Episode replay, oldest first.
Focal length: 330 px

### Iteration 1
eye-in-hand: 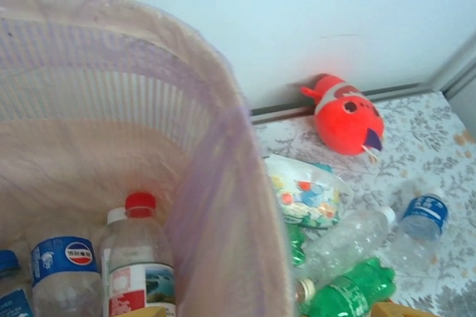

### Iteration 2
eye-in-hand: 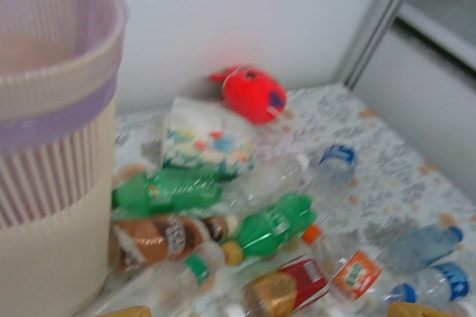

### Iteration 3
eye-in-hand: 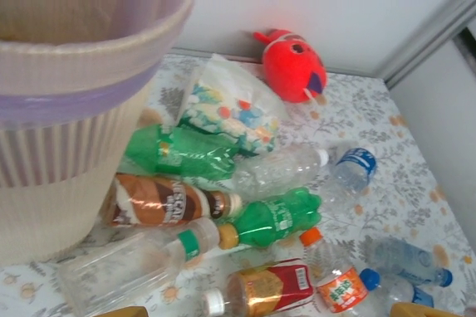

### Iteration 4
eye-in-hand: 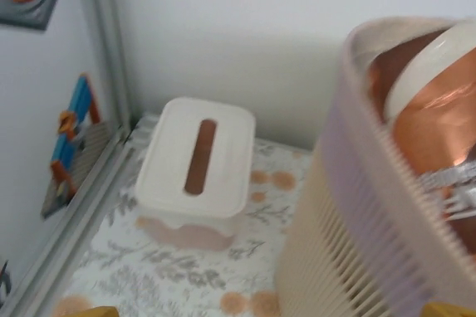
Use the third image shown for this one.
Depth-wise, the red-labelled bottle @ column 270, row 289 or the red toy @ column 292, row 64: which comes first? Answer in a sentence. In the comparison between the red-labelled bottle @ column 270, row 289 and the red toy @ column 292, row 64, the closer to the camera is the red-labelled bottle.
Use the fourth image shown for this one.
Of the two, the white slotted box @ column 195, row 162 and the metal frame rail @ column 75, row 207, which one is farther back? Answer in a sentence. Ranking the white slotted box @ column 195, row 162 and the metal frame rail @ column 75, row 207 by depth, the farther comes out as the metal frame rail.
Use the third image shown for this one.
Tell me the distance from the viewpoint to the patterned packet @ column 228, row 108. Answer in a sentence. The range from the camera to the patterned packet @ column 228, row 108 is 0.450m.
